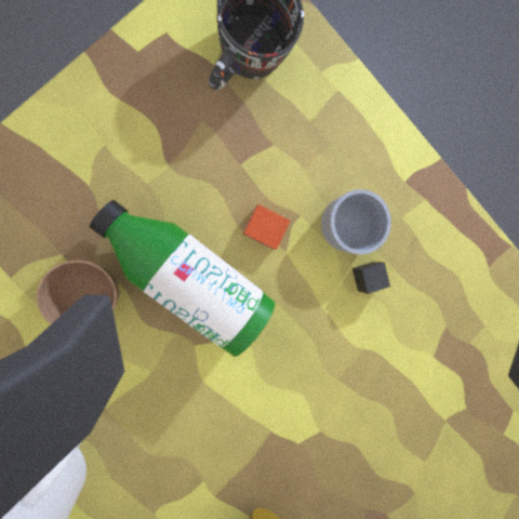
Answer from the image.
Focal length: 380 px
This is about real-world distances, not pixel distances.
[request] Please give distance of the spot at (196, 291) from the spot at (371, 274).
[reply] 17.0 cm.
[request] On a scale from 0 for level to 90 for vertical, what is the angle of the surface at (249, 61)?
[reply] 86 degrees.
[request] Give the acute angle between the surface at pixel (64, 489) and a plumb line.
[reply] 0 degrees.
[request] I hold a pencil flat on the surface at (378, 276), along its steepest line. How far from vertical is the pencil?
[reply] 90 degrees.
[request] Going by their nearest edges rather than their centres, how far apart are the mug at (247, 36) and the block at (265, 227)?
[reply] 10.5 cm.
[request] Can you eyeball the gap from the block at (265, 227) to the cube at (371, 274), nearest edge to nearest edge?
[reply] 8.2 cm.
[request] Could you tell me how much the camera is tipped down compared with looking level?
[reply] 81 degrees.
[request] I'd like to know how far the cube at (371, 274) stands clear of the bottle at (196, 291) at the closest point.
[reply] 9.1 cm.
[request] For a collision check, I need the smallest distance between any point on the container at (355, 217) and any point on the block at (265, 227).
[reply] 3.4 cm.
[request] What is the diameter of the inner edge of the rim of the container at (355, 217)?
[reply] 5.3 cm.
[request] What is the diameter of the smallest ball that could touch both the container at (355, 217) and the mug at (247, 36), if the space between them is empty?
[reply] 12.8 cm.
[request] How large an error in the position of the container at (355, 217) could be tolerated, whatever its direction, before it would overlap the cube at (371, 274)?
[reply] 1.5 cm.
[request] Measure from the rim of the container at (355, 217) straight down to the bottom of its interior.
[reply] 3.2 cm.
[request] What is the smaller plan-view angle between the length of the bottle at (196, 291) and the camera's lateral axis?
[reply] 39 degrees.
